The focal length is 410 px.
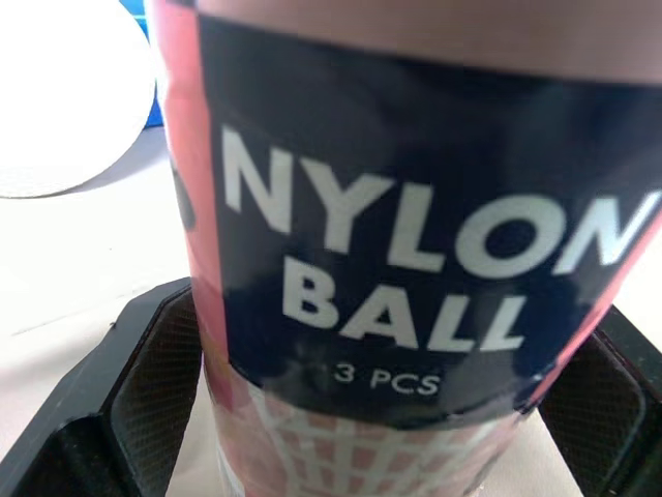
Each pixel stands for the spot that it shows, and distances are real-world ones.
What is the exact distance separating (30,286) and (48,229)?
1.46 inches

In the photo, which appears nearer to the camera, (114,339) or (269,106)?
(269,106)

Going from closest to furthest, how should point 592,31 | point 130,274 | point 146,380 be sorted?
point 592,31 → point 146,380 → point 130,274

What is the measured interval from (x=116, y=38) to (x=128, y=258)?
0.106 meters

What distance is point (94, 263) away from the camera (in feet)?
0.487

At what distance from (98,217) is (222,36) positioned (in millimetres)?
166

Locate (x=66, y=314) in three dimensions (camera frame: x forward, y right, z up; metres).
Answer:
(0.126, -0.082, -0.021)

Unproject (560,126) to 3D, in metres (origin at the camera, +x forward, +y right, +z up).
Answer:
(0.033, 0.019, 0.010)

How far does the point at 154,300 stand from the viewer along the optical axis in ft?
0.232

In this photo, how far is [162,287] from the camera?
76 millimetres

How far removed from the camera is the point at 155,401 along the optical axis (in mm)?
64

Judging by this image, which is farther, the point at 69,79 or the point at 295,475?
the point at 69,79

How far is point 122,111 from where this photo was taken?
7.02 inches

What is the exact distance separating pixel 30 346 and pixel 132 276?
3.8cm

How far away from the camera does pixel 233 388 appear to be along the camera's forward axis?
59 mm

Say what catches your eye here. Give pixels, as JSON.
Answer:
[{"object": "label", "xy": [414, 260]}]

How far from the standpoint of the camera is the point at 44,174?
0.169 meters

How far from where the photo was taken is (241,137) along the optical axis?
3.7 cm
